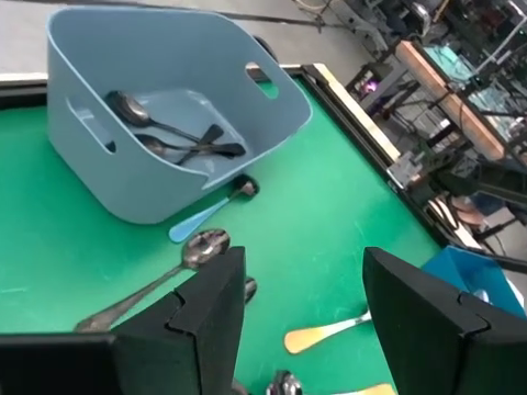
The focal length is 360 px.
the teal-handled spoon at 184,228 distance (gripper tips) (metres): 0.290
estimated depth of the grey-blue bin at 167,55 (metres): 0.432
TCP line-up move for the grey-blue bin (metres; positive means right and up): -0.140, 0.075
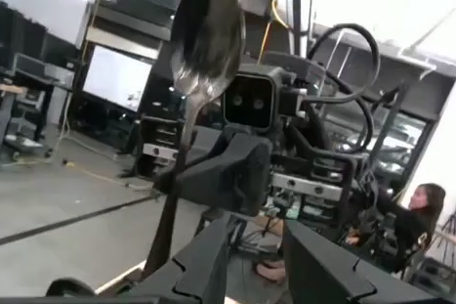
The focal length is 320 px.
the spoon distance (gripper tips) (metres): 0.108
